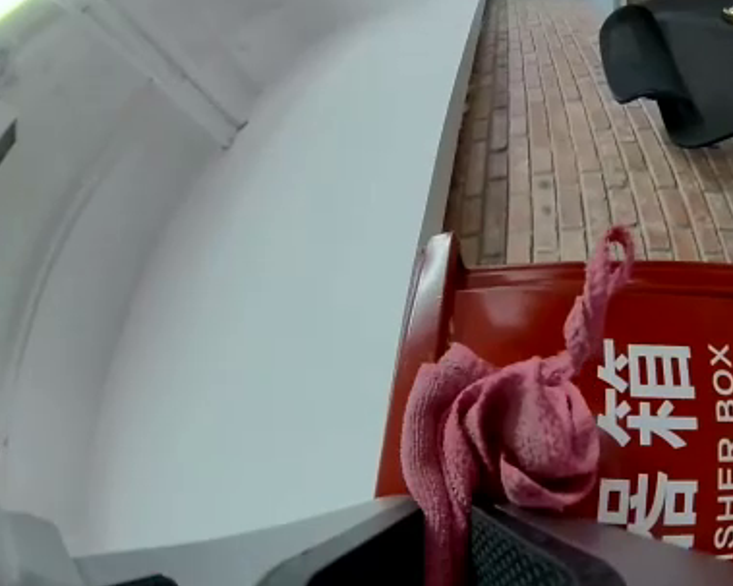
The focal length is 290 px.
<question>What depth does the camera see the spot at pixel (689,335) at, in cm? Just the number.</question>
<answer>7.6</answer>
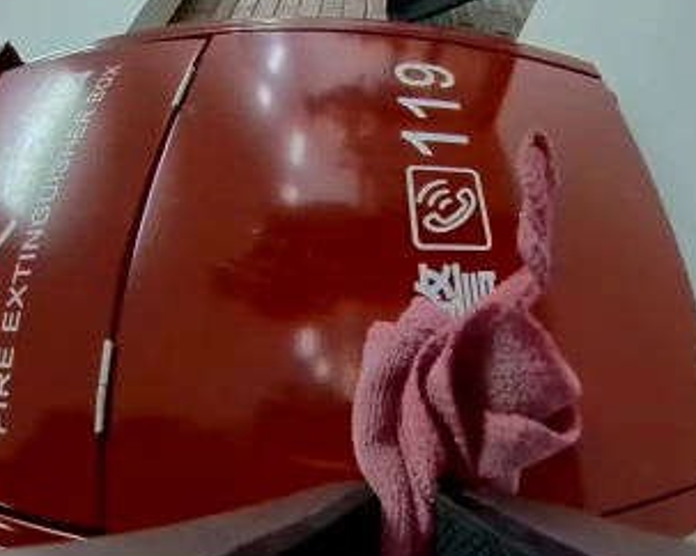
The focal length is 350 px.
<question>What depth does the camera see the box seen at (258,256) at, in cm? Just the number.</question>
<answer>14.5</answer>
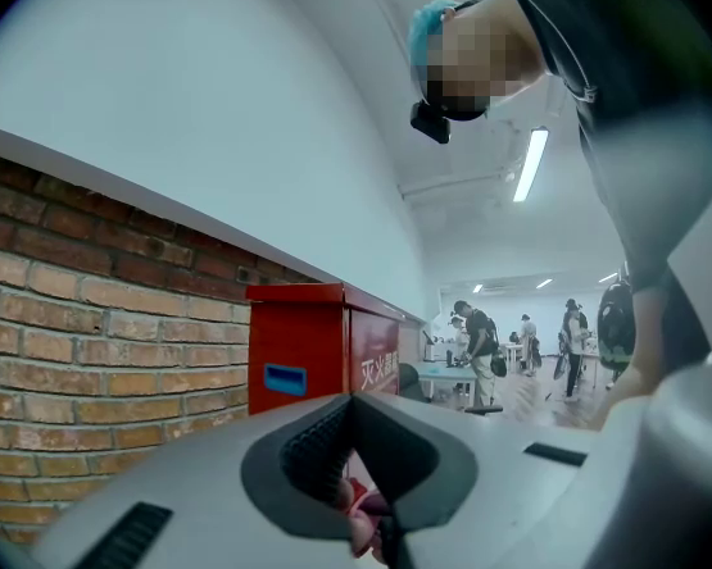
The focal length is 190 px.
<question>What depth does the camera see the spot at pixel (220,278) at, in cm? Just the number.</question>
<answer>44.0</answer>
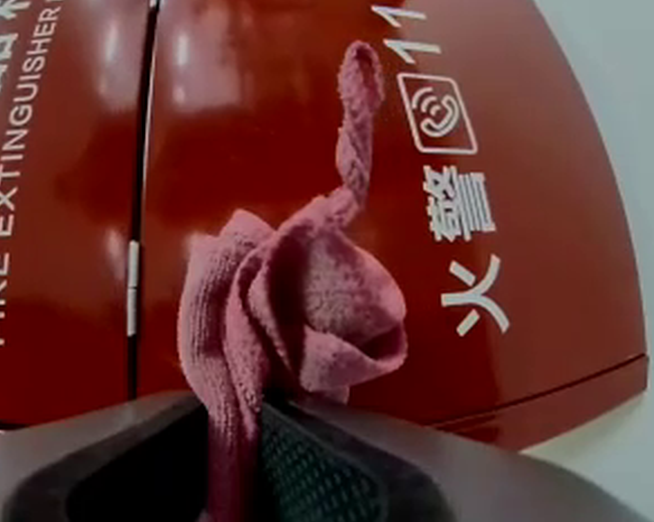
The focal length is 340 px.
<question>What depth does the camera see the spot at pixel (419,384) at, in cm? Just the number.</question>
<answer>14.0</answer>
